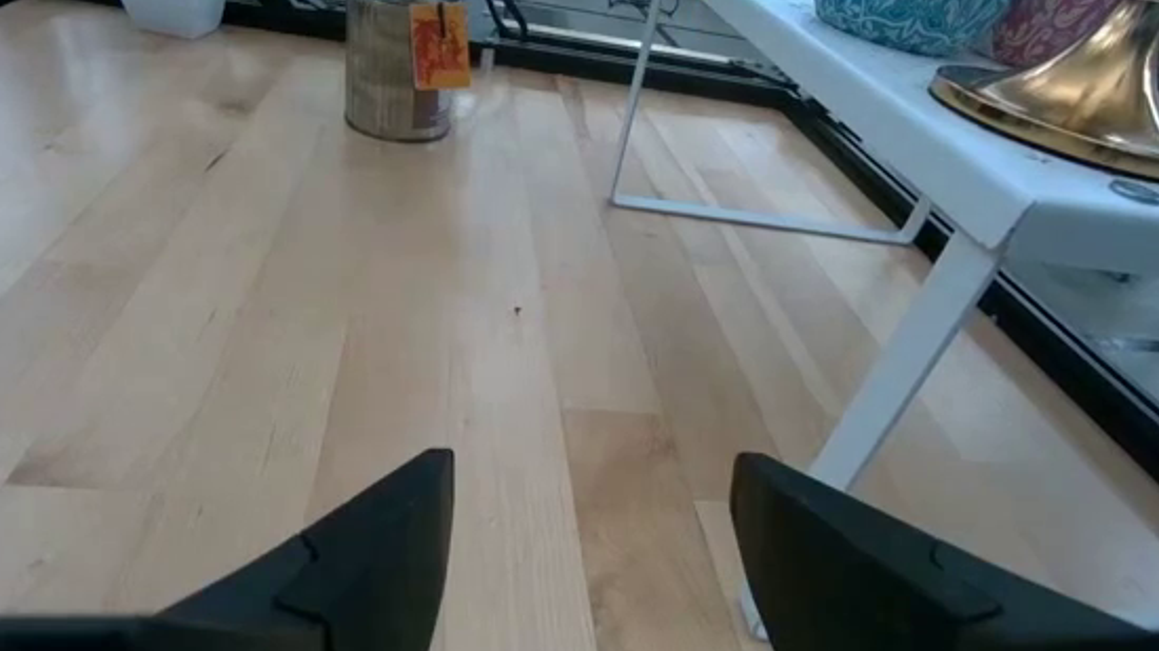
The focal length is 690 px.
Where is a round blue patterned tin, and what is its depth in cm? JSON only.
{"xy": [945, 28], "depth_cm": 21.3}
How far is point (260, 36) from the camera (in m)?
0.599
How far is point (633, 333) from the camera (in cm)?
34.1
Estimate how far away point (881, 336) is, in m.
0.380
